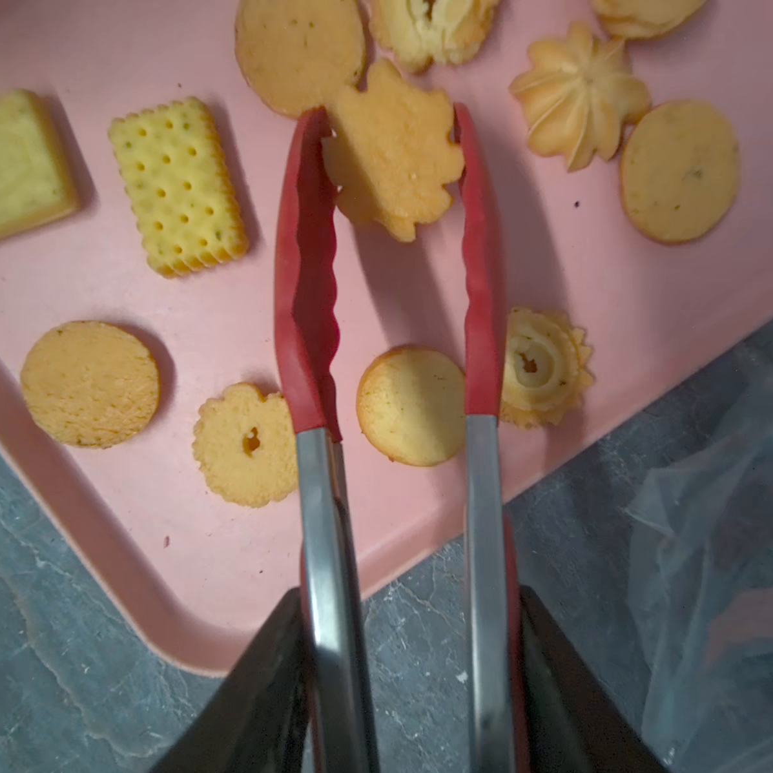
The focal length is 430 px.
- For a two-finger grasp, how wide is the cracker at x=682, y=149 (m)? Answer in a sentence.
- To grasp the cracker at x=682, y=149, the gripper must open about 0.042 meters.
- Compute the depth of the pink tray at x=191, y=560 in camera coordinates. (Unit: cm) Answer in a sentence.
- The camera is separated from the pink tray at x=191, y=560 by 16.1 centimeters.
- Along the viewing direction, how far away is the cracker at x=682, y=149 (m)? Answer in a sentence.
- Looking through the camera, the cracker at x=682, y=149 is about 0.147 meters away.
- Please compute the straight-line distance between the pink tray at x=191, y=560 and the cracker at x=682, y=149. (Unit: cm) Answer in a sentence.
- The distance of the pink tray at x=191, y=560 from the cracker at x=682, y=149 is about 22.1 centimeters.
